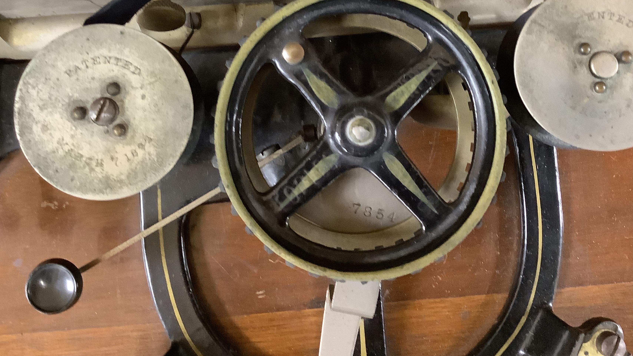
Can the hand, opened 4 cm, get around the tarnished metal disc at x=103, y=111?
no
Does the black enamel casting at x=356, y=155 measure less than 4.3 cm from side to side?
no
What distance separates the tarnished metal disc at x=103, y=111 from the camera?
25.4 cm
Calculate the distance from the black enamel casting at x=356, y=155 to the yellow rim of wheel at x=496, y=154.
4.7 cm
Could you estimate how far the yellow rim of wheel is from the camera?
24.8 cm
